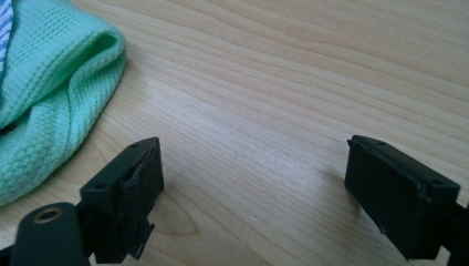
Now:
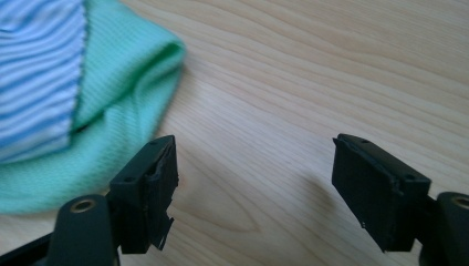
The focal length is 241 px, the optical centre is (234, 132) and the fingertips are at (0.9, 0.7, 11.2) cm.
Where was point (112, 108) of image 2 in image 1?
[39, 105]
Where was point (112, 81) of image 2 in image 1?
[37, 76]
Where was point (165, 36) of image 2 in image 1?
[99, 26]
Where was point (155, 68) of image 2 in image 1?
[90, 61]
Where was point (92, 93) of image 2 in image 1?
[14, 90]
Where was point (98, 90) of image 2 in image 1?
[21, 86]
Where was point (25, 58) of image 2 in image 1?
out of view
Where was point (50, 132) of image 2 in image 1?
out of view
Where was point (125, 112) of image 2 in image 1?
[55, 110]
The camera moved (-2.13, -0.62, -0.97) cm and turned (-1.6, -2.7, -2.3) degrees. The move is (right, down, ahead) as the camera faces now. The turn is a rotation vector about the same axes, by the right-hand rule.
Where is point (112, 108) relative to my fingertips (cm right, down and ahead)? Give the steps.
Same point in image 1: (39, 105)
Lens distortion: small
Without the rotation = (39, 105) rotated by (1.6, 2.7, 2.3) degrees = (58, 92)
Shift in x = 58 - 112 = -54 px
Pixels from centre = 58 - 234 = -176 px
Depth = (focal length × move right - pixels from centre × move ahead) / shift = (241 × (-2.13) - (-176) × (-0.97)) / (-54) = (-513.33 - 170.72) / (-54) = -684.05 / (-54) = 12.7 cm
Right of the camera = (x - centre x) × depth / focal length = (112 - 234) × 12.7 / 241 = -6.4 cm
Down from the camera = (y - centre y) × depth / focal length = (108 - 132) × 12.7 / 241 = -1.3 cm
From the fingertips = (right, down, depth) - fingertips = (-6.4, -1.3, 12.7) - (0.9, 0.7, 11.2) = (-7.3, -2.0, 1.5) cm
If I closed now, would that point be between the fingertips? no
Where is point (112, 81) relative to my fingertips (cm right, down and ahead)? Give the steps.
Same point in image 1: (37, 76)
Lens distortion: small
Without the rotation = (37, 76) rotated by (1.6, 2.7, 2.3) degrees = (56, 64)
Shift in x = 56 - 112 = -56 px
Pixels from centre = 56 - 234 = -178 px
Depth = (focal length × move right - pixels from centre × move ahead) / shift = (241 × (-2.13) - (-178) × (-0.97)) / (-56) = (-513.33 - 172.66) / (-56) = -685.99 / (-56) = 12.2 cm
Right of the camera = (x - centre x) × depth / focal length = (112 - 234) × 12.2 / 241 = -6.2 cm
Down from the camera = (y - centre y) × depth / focal length = (81 - 132) × 12.2 / 241 = -2.6 cm
From the fingertips = (right, down, depth) - fingertips = (-6.2, -2.6, 12.2) - (0.9, 0.7, 11.2) = (-7.1, -3.3, 1.0) cm
If I closed now, would that point be between the fingertips? no
